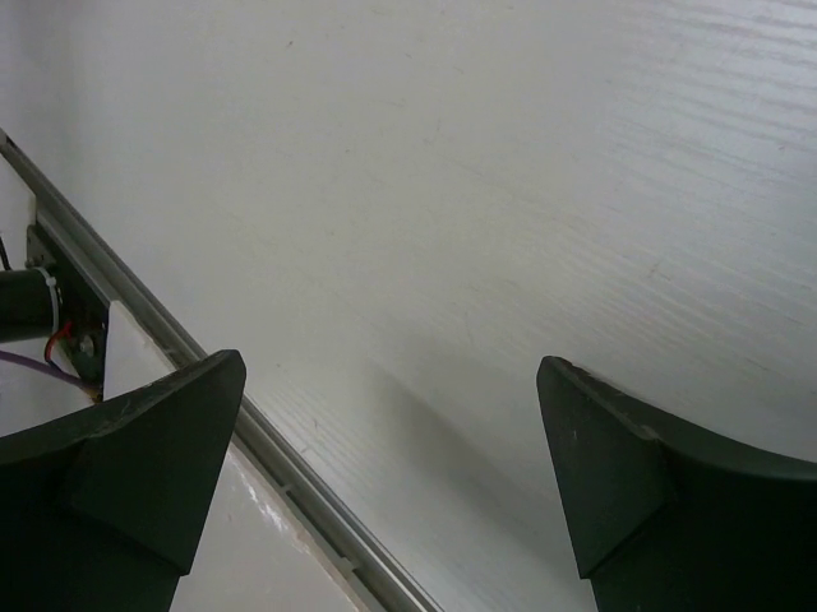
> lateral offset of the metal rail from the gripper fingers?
left: 0.8 centimeters
